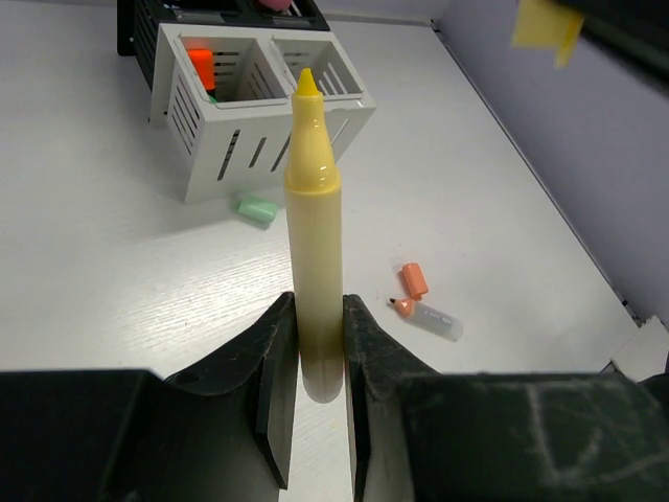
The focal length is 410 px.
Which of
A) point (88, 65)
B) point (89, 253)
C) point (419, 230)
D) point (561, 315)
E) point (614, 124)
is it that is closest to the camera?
point (89, 253)

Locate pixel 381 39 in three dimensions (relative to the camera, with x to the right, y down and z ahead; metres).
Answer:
(0.078, -0.393, 0.733)

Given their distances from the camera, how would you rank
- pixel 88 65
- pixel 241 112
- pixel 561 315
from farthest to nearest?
1. pixel 561 315
2. pixel 88 65
3. pixel 241 112

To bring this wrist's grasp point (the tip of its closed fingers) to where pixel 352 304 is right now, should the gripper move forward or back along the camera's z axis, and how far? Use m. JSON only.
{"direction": "back", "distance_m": 0.022}

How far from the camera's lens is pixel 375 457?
31 mm

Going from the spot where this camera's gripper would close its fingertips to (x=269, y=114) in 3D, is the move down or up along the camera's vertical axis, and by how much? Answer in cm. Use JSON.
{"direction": "up", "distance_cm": 13.9}

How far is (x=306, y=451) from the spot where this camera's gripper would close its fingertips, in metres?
0.27

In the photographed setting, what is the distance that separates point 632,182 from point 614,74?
182 millimetres

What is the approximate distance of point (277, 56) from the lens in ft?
1.28

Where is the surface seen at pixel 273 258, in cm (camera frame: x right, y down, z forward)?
(-6.9, 0.2, 44.3)

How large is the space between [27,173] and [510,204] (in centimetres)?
65.5

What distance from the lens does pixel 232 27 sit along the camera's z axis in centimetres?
37.9

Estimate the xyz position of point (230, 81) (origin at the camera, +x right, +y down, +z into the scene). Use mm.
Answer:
(-111, -182, 421)

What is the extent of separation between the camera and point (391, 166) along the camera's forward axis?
0.59 m

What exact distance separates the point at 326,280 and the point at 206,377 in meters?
0.04

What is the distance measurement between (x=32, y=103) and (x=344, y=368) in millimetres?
475

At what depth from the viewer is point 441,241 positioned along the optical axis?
22.49 inches

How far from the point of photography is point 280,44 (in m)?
0.41

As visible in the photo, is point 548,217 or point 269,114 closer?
point 269,114

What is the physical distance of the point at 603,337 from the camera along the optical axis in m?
0.64

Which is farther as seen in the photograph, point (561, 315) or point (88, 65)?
point (561, 315)

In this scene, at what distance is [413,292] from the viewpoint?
49.4 cm

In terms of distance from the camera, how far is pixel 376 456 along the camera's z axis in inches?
1.20

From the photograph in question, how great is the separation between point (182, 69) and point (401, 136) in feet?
1.24

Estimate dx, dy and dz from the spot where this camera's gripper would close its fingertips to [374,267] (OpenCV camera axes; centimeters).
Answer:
(5.1, -0.4, 34.9)
